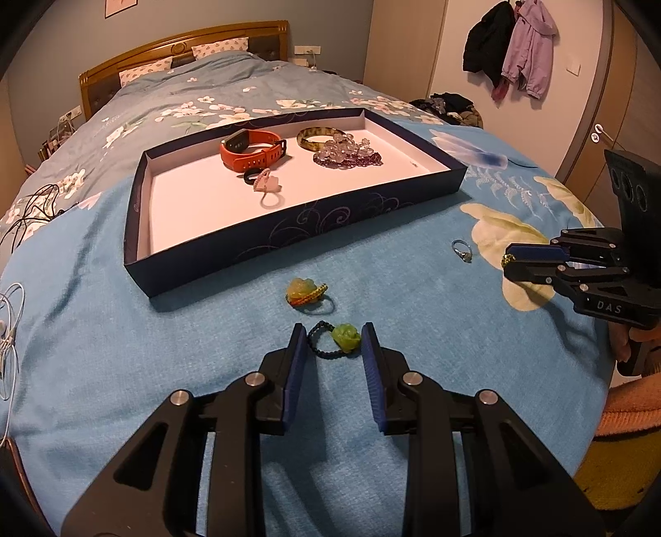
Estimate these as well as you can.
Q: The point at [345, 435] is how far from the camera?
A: 0.098 meters
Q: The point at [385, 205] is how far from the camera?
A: 0.194 meters
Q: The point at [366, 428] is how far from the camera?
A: 0.101 meters
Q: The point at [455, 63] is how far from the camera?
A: 1.241 meters
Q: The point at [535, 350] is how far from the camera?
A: 0.129 meters
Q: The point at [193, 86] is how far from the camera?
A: 0.861 meters
